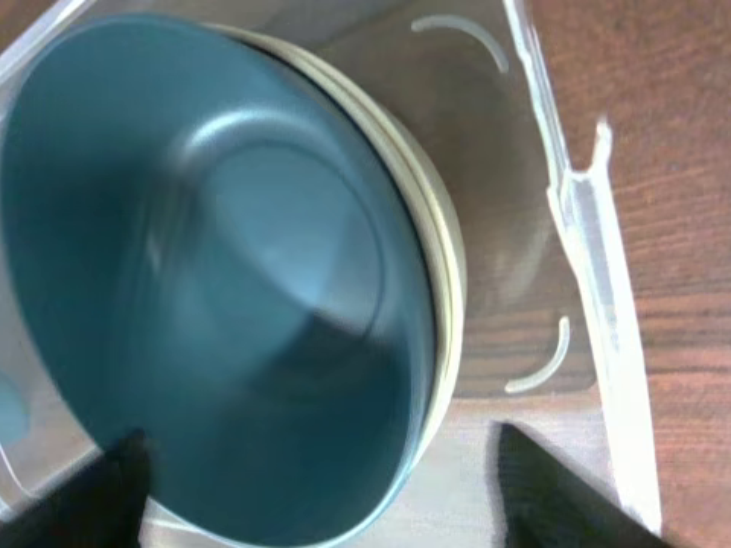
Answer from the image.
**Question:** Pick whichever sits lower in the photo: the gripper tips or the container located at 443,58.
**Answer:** the gripper tips

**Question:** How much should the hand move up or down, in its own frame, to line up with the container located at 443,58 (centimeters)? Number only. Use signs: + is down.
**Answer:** -6.8

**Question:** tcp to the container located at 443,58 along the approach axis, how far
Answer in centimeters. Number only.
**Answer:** 12.3

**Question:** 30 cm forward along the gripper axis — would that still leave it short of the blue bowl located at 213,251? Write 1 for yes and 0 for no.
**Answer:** 0

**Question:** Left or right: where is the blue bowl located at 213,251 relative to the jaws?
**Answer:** left

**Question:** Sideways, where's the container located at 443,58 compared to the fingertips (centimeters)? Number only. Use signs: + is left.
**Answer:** -4.8

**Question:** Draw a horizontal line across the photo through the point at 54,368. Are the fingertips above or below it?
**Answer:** below

